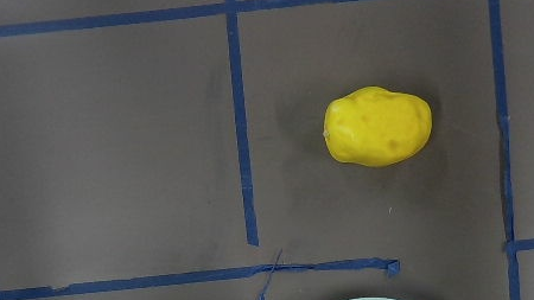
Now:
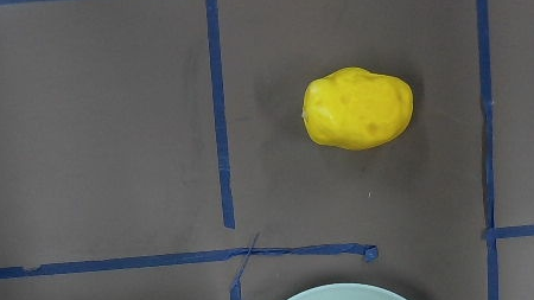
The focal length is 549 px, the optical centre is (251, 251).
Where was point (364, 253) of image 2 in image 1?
[387, 267]
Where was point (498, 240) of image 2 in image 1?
[519, 252]
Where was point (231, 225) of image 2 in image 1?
[255, 243]
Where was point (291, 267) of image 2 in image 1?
[314, 282]
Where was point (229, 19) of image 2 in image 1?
[250, 43]
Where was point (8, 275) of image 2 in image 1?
[37, 295]
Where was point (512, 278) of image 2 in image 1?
[533, 289]
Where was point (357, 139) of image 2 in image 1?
[378, 156]
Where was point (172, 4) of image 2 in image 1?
[195, 30]
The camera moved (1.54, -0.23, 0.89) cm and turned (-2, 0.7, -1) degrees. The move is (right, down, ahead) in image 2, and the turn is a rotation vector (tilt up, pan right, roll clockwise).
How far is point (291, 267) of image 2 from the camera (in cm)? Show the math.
Match in image 1: (314, 282)
Lens distortion: small
Corrected for the turn = (314, 282) rotated by (2, -0.7, 1) degrees = (307, 264)
Disparity in x = 307 - 291 = 16 px
Pixels from centre = 307 - 251 = 56 px
Depth = (focal length * move right - pixels from centre * move ahead) / disparity = (549 * 1.54 - 56 * 0.89) / 16 = (845.46 - 49.84) / 16 = 795.62 / 16 = 49.7 cm
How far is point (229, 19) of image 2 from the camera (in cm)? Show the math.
Match in image 1: (250, 43)
Lens distortion: small
Corrected for the turn = (250, 43) rotated by (2, -0.7, 1) degrees = (247, 21)
Disparity in x = 247 - 229 = 18 px
Pixels from centre = 247 - 251 = -4 px
Depth = (focal length * move right - pixels from centre * move ahead) / disparity = (549 * 1.54 - (-4) * 0.89) / 18 = (845.46 - (-3.56)) / 18 = 849.02 / 18 = 47.2 cm
